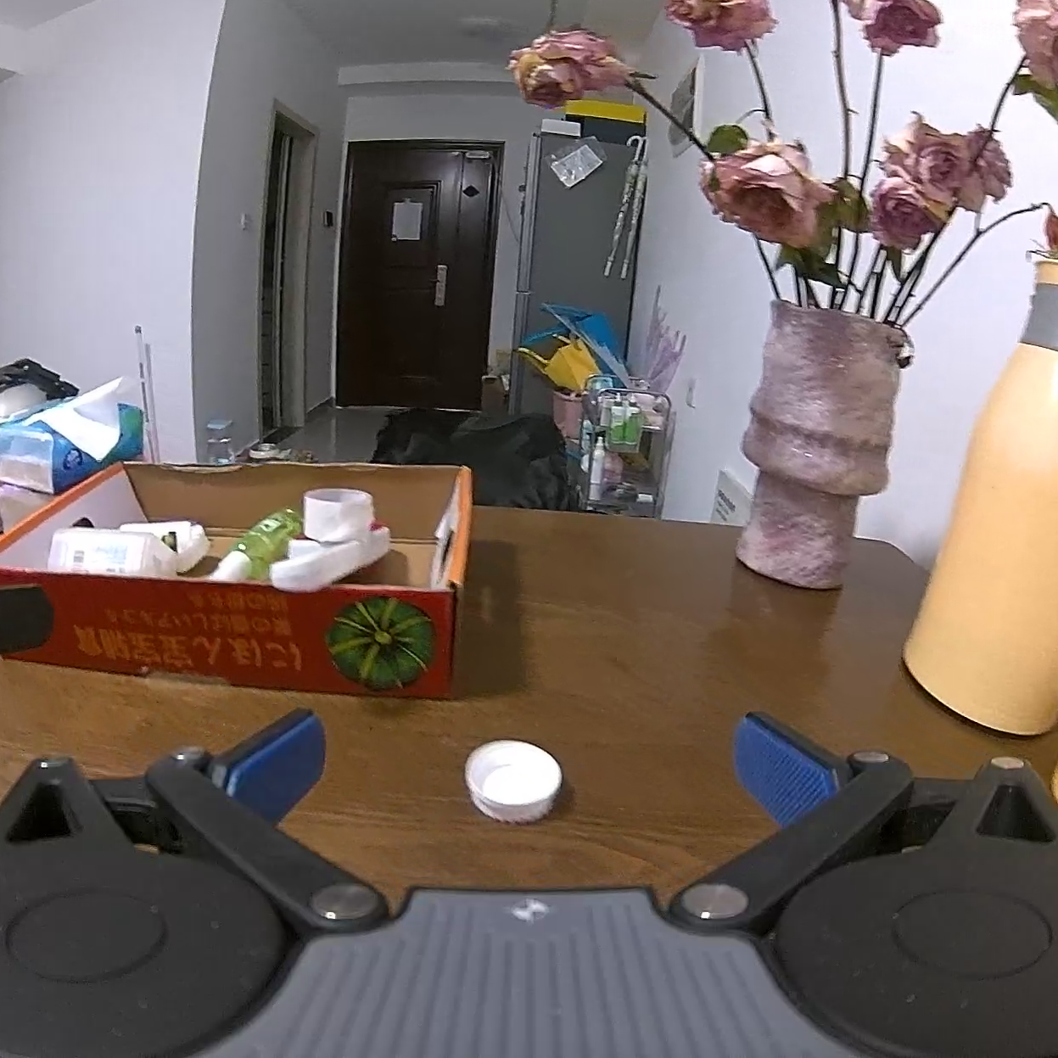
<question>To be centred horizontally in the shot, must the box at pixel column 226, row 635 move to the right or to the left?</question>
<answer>Right</answer>
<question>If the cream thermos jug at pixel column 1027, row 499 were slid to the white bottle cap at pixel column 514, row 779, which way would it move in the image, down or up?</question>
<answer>Down</answer>
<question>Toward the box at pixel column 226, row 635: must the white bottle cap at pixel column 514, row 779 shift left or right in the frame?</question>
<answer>Left</answer>
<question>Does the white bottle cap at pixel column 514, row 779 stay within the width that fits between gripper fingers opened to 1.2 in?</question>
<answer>No</answer>
